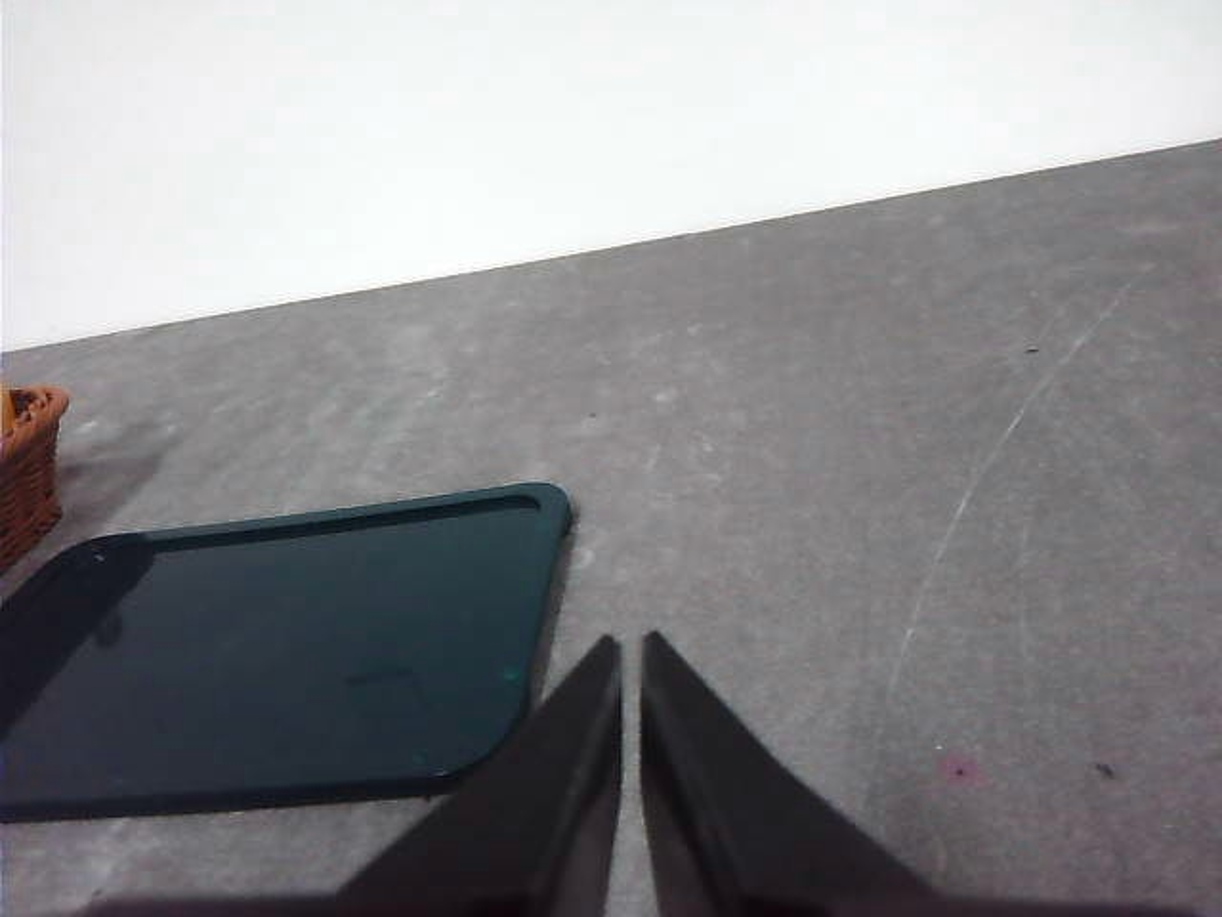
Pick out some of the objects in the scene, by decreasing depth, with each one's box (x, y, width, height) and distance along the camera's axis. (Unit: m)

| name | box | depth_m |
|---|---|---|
| brown wicker basket | [0, 386, 69, 187] | 0.458 |
| dark green tray | [0, 483, 571, 338] | 0.328 |

